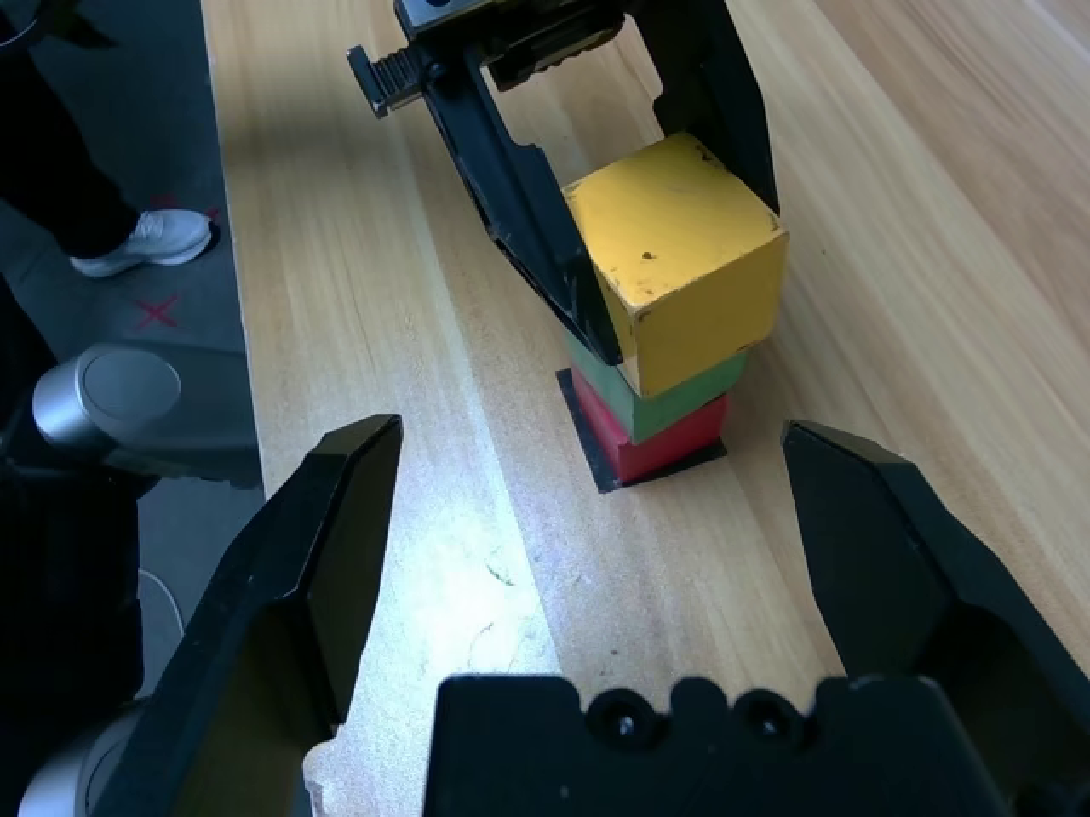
(1) Determine the physical width of the yellow block near (678, 257). I need it in cm.
Solution: 4.3 centimetres.
(2) The yellow block near (678, 257) and the red block near (658, 446): which of them is farther from the lens?
Solution: The red block.
